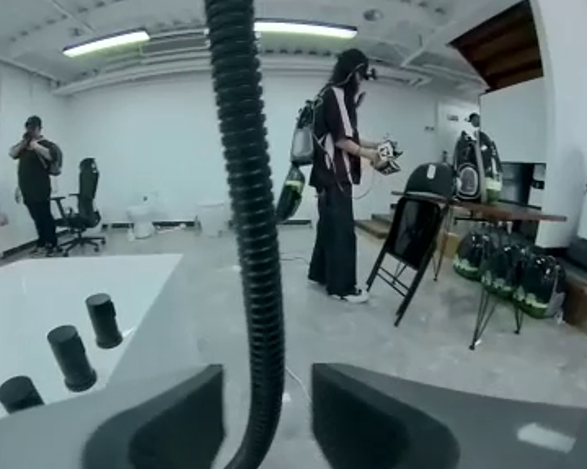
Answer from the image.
depth to point (x=274, y=59) (cm) ... 316
point (x=485, y=262) z distance from camera (cm) ... 190
camera-to-point (x=150, y=162) distance (cm) ... 347
Euclidean point (x=274, y=59)–point (x=168, y=30) (cm) ... 152
which farther point (x=168, y=30) or point (x=367, y=179) ... point (x=367, y=179)
point (x=287, y=113) distance from viewpoint (cm) ... 371
point (x=209, y=183) range from camera (cm) ... 377
